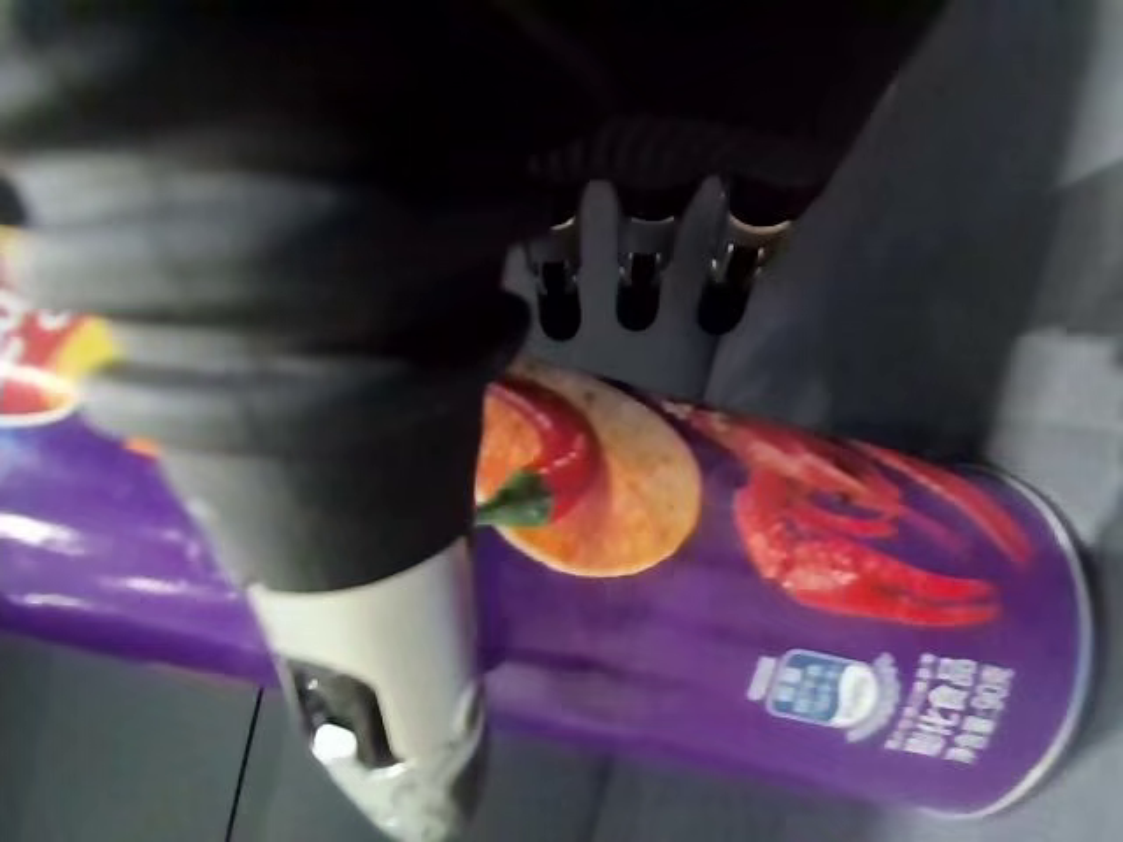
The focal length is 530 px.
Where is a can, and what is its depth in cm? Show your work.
Pixel: (743, 595)
Endpoints: (736, 771), (813, 435)
Apparent size = √((813 − 736)² + (771 − 435)²) = 345 px
True size ≈ 6.0 cm
Distance = focal length × true size / apparent size = 530 × 6.0 / 345 = 9.2 cm
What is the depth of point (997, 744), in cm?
9.1
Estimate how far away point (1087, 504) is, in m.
0.106
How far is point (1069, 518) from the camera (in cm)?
10.7
